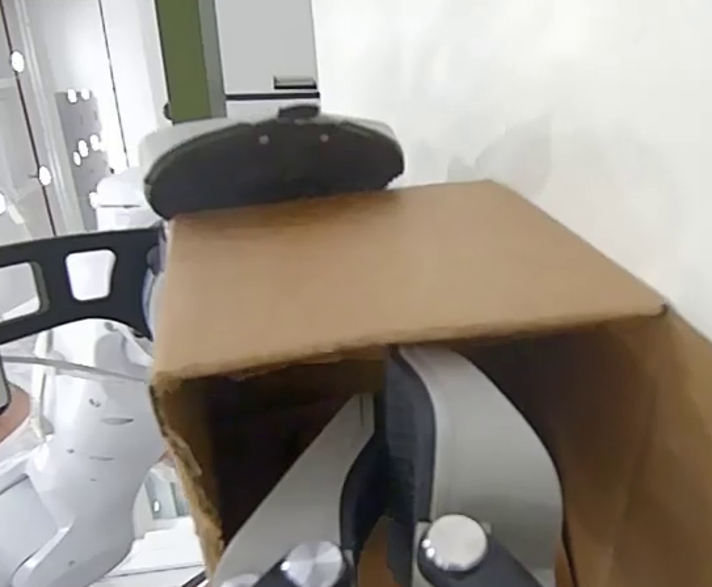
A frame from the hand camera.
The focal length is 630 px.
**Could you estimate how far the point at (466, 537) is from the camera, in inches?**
Around 3.2 in.

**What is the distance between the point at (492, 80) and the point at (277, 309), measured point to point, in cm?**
Around 9.5 cm.

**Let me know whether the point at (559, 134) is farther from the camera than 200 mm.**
No.

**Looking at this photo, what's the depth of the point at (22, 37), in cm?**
Around 722.3 cm.

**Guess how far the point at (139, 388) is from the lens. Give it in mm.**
Around 366 mm.

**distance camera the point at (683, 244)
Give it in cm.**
Around 9.0 cm.

